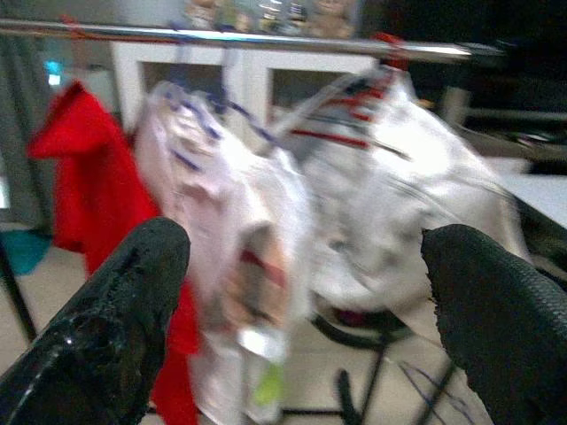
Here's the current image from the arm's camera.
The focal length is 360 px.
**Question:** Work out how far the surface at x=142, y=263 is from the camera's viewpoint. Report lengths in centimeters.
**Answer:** Roughly 7.0 cm.

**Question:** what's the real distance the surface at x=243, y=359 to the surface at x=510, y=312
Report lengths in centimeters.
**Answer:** Roughly 53.6 cm.

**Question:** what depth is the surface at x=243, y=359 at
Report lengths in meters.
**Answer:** 0.549 m from the camera.

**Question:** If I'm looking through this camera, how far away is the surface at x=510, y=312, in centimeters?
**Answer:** 6.9 cm or so.

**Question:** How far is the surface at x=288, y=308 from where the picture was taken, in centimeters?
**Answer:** I'd estimate 45.1 cm.

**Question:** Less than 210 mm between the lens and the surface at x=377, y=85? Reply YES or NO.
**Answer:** NO

